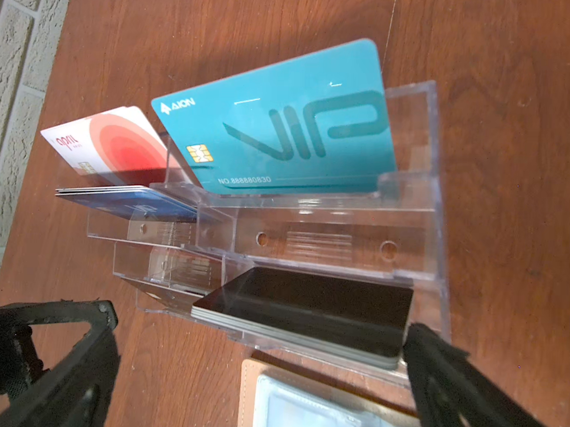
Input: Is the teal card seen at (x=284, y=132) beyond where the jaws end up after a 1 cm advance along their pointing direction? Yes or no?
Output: Yes
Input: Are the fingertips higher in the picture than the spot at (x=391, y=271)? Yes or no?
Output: No
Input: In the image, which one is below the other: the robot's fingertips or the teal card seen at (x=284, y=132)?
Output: The robot's fingertips
